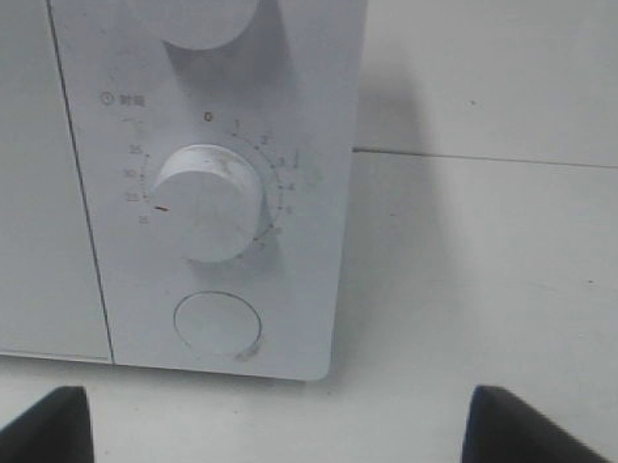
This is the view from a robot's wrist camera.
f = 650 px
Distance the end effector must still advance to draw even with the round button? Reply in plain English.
Around 13.7 centimetres to go.

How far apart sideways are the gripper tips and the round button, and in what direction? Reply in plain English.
Around 2.0 centimetres to the left.

